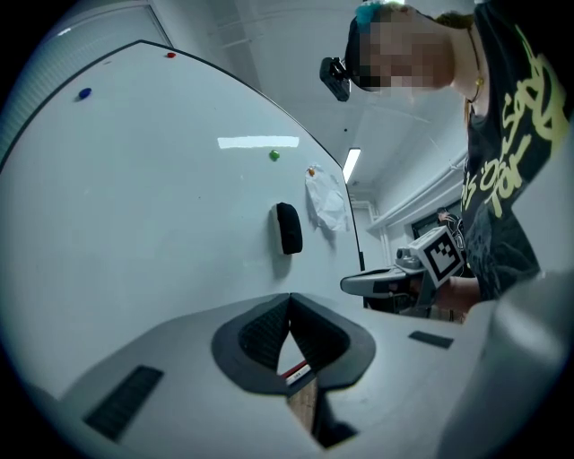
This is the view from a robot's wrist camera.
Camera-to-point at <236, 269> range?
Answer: About 0.7 feet
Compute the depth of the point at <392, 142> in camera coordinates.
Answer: About 7.6 feet
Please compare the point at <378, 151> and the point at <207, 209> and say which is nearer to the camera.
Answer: The point at <207, 209>
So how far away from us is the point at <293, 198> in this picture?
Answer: About 1.3 feet
